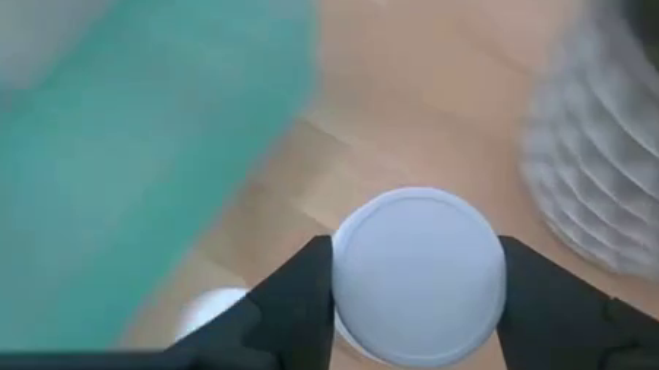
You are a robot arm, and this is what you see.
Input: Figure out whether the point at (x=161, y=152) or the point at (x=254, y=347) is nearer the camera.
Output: the point at (x=254, y=347)
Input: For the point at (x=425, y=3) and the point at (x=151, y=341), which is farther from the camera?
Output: The point at (x=425, y=3) is farther.
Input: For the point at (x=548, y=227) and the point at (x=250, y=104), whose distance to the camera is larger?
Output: I think the point at (x=250, y=104).
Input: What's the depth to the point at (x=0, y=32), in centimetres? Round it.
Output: Close to 30 cm.
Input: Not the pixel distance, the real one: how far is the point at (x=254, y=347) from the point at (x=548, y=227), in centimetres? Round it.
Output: Close to 21 cm.
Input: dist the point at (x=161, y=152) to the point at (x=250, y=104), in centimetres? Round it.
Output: Looks like 6 cm.
